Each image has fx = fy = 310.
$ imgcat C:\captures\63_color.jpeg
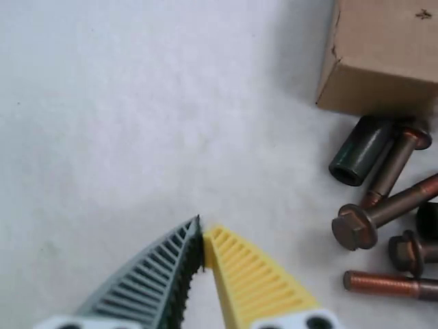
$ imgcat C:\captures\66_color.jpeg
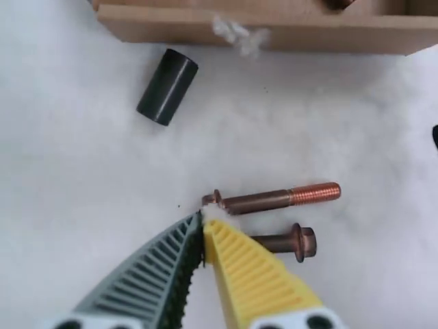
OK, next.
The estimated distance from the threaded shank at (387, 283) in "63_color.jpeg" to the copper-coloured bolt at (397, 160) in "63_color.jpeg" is 61 millimetres.
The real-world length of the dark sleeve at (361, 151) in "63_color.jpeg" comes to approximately 41 millimetres.
